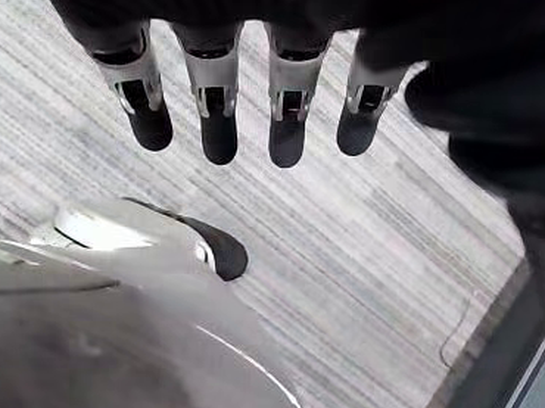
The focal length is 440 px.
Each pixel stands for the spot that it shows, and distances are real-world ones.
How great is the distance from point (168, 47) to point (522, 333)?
0.599 m

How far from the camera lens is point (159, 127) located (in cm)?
16.3

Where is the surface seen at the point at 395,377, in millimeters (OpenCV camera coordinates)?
(177, 249, 618)

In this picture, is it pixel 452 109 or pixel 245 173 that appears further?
pixel 245 173

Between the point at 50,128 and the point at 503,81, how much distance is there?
1.884ft

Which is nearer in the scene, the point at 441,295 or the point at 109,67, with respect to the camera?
the point at 109,67

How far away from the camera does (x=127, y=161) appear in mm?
567

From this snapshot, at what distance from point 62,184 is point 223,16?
515 millimetres

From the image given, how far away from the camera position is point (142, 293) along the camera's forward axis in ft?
0.516

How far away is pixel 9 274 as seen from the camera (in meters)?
0.119

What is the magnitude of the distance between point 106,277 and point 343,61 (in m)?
0.567

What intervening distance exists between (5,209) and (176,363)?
1.618ft

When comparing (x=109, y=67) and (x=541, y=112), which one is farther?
(x=109, y=67)

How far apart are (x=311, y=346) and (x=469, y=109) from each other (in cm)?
56.8

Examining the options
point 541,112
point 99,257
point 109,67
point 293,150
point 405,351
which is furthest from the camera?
point 405,351

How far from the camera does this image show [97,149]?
55.9 centimetres

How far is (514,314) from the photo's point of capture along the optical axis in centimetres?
65.4

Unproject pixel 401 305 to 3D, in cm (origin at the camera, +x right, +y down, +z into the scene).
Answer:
(18.7, 14.7, 63.5)

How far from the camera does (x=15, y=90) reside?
54.5 cm

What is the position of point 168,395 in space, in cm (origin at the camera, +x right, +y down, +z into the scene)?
(-2.6, 4.7, 10.5)

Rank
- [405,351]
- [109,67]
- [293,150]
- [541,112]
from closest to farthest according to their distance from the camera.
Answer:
[541,112]
[109,67]
[293,150]
[405,351]

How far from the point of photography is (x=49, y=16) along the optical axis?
564mm

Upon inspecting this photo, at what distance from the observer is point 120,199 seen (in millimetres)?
523
